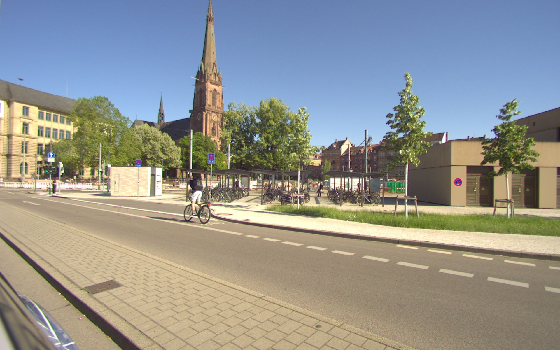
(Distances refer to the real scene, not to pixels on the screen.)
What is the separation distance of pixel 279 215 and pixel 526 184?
18804 millimetres

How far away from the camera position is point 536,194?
799 inches

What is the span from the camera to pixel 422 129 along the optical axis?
36.8 feet

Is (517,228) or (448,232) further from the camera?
(517,228)

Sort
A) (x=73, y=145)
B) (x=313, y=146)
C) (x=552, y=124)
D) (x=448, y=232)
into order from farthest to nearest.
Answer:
(x=73, y=145) > (x=552, y=124) > (x=313, y=146) > (x=448, y=232)

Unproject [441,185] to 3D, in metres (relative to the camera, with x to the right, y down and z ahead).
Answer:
(12.62, 0.81, 22.19)

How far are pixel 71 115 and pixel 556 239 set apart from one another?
79.9 meters

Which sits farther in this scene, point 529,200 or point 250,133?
point 250,133

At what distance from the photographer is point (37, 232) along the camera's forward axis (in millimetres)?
7475

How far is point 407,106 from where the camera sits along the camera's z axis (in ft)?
38.9

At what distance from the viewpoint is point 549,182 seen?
65.5 ft

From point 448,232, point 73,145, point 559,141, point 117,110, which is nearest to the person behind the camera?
point 448,232

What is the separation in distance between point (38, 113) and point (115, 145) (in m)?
20.9

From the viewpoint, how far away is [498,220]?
12.8 metres

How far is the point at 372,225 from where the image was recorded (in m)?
10.5

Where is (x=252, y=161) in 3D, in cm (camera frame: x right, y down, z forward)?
(-518, -266, 6362)

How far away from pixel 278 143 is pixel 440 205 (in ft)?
160

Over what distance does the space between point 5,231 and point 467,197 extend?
2430cm

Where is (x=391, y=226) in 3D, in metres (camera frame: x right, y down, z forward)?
(4.18, 1.85, 10.52)

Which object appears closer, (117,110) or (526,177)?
(526,177)

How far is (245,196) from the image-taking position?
2853 centimetres

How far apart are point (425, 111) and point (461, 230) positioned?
4.68m

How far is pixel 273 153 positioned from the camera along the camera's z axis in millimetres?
68036
